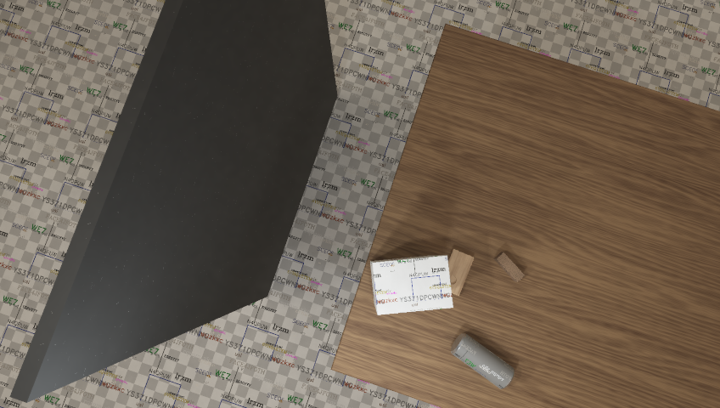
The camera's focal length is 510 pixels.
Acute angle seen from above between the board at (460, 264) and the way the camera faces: 22 deg
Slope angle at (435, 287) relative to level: 0 deg
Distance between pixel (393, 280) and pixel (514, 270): 338 millimeters
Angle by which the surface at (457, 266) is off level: 0 deg
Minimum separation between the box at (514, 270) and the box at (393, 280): 140 millimeters
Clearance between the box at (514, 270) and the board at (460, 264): 46 millimeters
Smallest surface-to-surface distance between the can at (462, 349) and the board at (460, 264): 79 millimeters
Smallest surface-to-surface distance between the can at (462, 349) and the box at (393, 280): 92 millimeters
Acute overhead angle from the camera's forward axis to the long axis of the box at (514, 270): 43 deg
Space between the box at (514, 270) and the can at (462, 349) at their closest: 158 millimeters
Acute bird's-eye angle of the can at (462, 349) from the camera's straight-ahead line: 55 deg
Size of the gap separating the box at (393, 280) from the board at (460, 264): 6 millimeters
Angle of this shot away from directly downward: 6 deg
